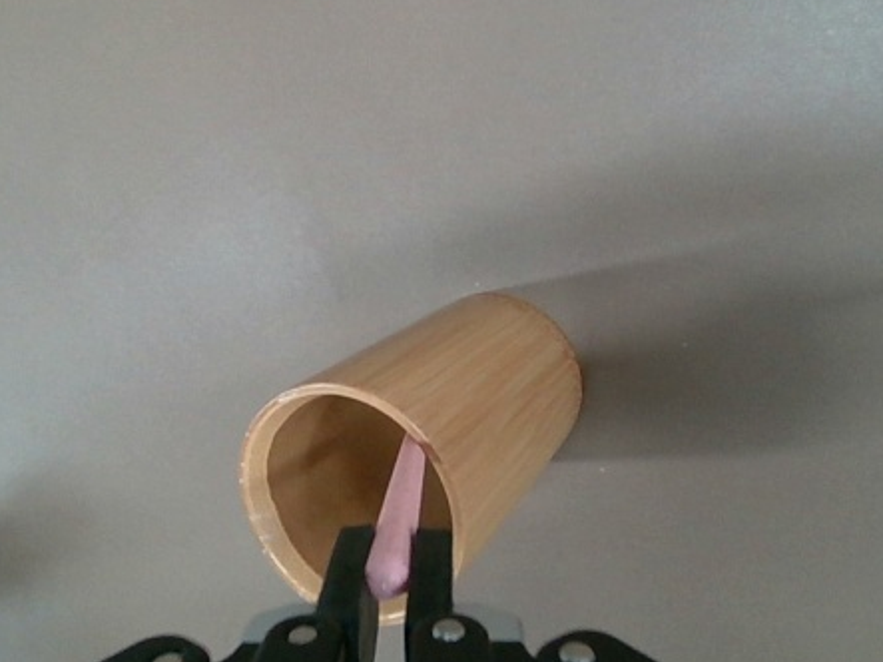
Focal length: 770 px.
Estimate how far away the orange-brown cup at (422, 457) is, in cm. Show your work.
Physical size ≈ 7.8 cm
Edges: (367, 350), (473, 555)
Apparent size = √((473 - 367)² + (555 - 350)²) = 231 px
Depth = focal length × physical size / apparent size = 770 × 7.8 / 231 = 26.0 cm
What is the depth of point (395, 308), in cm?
37.1
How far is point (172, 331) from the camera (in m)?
0.438
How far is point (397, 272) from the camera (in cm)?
36.6
